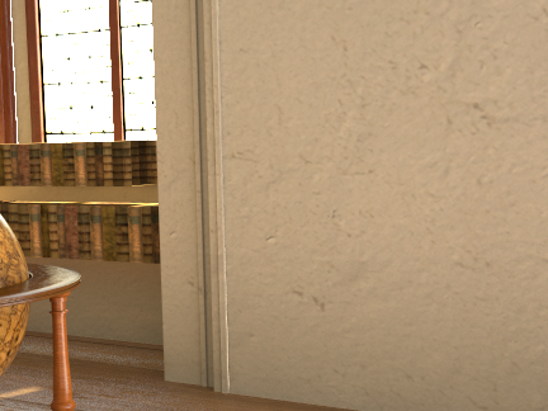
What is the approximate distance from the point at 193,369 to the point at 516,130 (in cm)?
238

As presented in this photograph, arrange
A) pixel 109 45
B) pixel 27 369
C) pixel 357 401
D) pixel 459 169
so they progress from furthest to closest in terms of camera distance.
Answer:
pixel 109 45, pixel 27 369, pixel 357 401, pixel 459 169

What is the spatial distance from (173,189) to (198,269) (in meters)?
0.49

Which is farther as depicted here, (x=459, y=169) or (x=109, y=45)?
(x=109, y=45)

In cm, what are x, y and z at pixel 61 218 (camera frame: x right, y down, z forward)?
(-141, 9, 738)

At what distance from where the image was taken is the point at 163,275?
664 cm

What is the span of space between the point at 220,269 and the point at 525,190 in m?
1.78

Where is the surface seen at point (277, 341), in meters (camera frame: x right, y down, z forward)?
(0.02, 0.75, 6.15)

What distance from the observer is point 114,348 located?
7.74m

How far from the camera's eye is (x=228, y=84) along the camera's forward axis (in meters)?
6.20

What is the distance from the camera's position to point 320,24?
5885 mm

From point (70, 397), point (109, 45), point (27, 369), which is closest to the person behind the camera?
point (70, 397)

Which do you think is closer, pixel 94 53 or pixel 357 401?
pixel 357 401

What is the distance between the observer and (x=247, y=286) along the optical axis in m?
6.22

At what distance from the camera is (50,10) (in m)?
8.13

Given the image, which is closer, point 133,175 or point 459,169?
point 459,169

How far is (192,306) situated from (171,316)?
6.6 inches

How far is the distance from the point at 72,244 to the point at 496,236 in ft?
9.92

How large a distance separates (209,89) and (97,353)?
226cm

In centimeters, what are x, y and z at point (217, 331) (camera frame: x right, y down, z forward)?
(-32, 72, 635)

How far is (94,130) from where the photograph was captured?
7.99m

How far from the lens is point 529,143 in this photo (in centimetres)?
536

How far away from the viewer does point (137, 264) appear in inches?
311
